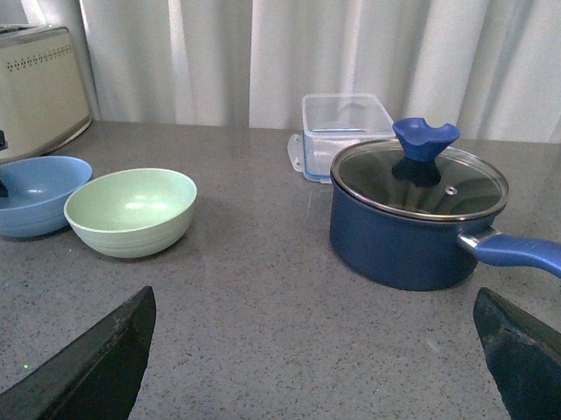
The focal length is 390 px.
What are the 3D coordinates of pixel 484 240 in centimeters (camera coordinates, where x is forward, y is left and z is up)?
(32.2, -17.0, -2.5)

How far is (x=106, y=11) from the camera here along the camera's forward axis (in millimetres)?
670

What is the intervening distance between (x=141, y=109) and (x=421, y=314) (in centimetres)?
67.1

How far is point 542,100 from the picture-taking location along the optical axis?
69.1 cm

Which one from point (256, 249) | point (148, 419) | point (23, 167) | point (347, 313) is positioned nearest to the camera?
point (148, 419)

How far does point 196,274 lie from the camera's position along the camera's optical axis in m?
0.390

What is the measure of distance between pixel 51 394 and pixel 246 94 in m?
0.744

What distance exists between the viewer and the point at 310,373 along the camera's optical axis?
29.3cm

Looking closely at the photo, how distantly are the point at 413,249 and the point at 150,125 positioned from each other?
1.972 ft

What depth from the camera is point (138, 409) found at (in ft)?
0.876

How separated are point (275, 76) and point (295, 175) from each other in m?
0.231

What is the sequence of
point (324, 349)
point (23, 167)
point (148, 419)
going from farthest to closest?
point (23, 167) → point (324, 349) → point (148, 419)

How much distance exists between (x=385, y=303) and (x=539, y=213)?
29.2 centimetres

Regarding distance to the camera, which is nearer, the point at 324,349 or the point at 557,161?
the point at 324,349

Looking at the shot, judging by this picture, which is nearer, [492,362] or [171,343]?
[492,362]

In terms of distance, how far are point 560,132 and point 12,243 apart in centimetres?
89.5

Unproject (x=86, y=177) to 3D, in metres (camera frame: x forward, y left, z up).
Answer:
(0.457, 0.231, 0.039)

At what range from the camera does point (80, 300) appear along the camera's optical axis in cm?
35.7

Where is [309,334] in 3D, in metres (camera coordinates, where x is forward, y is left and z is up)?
(0.326, -0.024, -0.105)

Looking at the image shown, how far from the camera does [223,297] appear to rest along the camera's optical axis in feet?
1.189

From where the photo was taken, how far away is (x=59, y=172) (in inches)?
19.70

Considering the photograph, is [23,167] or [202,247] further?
[23,167]

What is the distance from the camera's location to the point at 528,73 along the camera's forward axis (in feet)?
2.199
